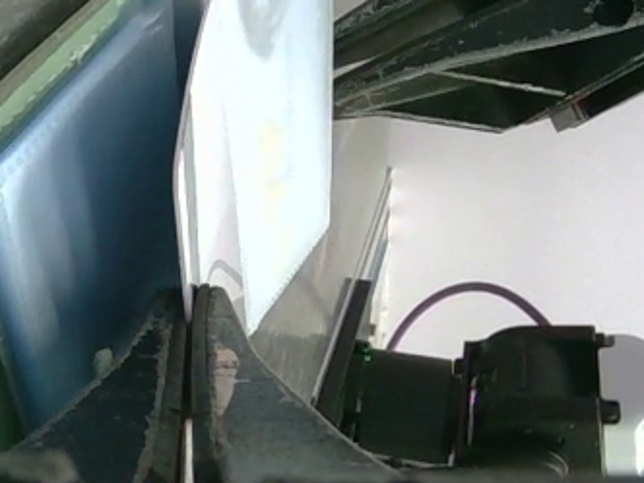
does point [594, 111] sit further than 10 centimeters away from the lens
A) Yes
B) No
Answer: A
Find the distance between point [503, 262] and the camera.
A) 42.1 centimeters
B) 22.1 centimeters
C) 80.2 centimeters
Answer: C
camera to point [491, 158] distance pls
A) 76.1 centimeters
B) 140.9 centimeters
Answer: A
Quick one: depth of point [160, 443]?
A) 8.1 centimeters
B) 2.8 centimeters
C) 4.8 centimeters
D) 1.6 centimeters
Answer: A
